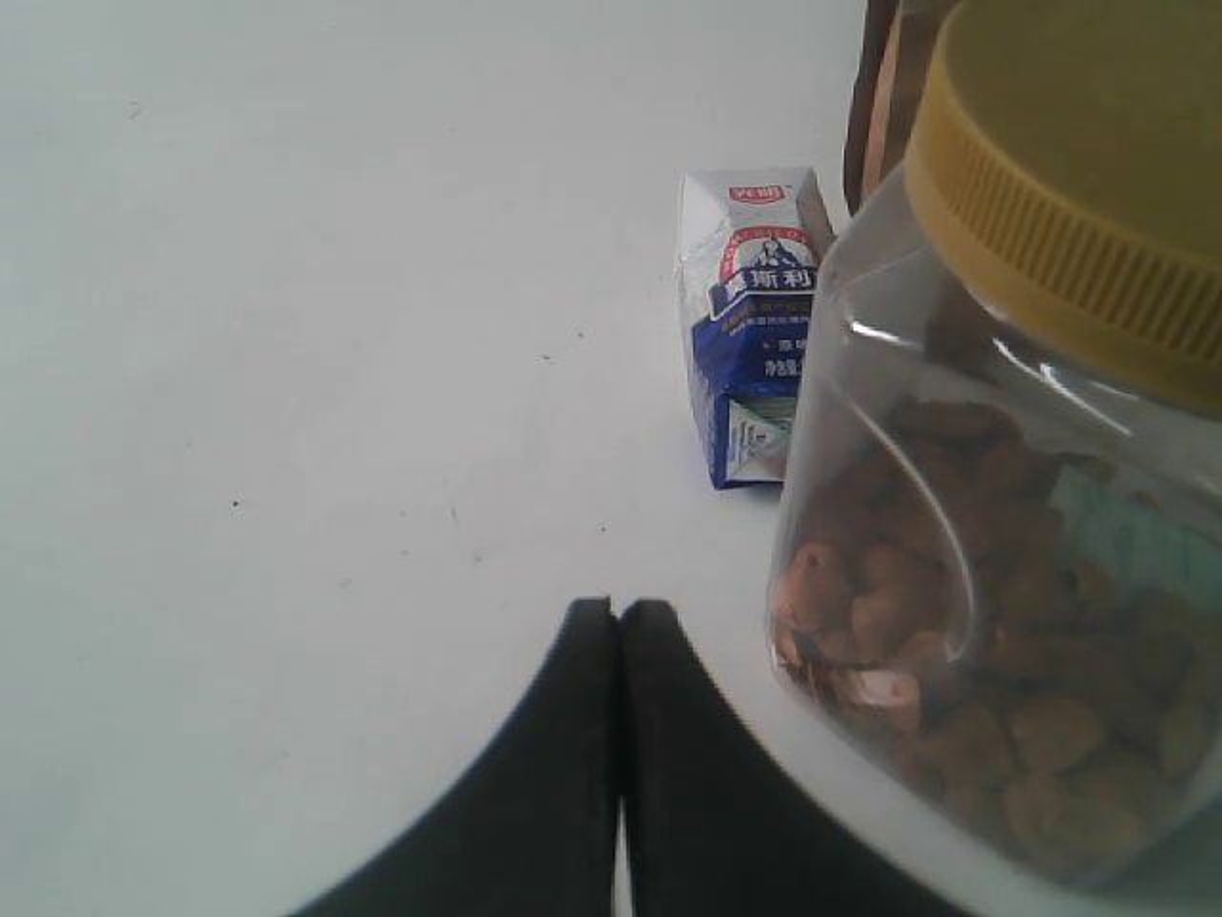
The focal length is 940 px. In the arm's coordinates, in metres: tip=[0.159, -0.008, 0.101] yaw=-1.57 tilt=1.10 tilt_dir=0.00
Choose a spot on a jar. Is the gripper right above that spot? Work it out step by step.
Jar: pixel (1012, 497)
Going straight down, the gripper lands at: (616, 912)
Error right in the image ≈ 0.057 m
Error up in the image ≈ 0.027 m
Image right, in the arm's axes = (cos(yaw), sin(yaw)) = (cos(-1.57), sin(-1.57)) = (0.001, -1.000)
Image up, in the arm's axes = (-sin(yaw), cos(yaw)) = (1.000, 0.001)
Move = error right * image right + error up * image up = 0.057 * (0.001, -1.000) + 0.027 * (1.000, 0.001) = (0.027, -0.057) m
Goal = tip + move = (0.159, -0.008) + (0.027, -0.057) = (0.186, -0.065) m
Distance to move = sqrt(0.027^2 + (-0.057)^2) = 0.063 m
Lined up (within 0.02 m)? 0.063 >= 0.02, so no
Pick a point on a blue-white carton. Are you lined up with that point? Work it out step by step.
Blue-white carton: pixel (755, 316)
Going straight down, the gripper lands at: (616, 912)
Error right in the image ≈ 0.038 m
Error up in the image ≈ 0.135 m
Image right, in the arm's axes = (cos(yaw), sin(yaw)) = (cos(-1.57), sin(-1.57)) = (0.001, -1.000)
Image up, in the arm's axes = (-sin(yaw), cos(yaw)) = (1.000, 0.001)
Move = error right * image right + error up * image up = 0.038 * (0.001, -1.000) + 0.135 * (1.000, 0.001) = (0.135, -0.038) m
Goal = tip + move = (0.159, -0.008) + (0.135, -0.038) = (0.294, -0.046) m
Distance to move = sqrt(0.135^2 + (-0.038)^2) = 0.140 m
Lined up (within 0.02 m)? 0.140 >= 0.02, so no
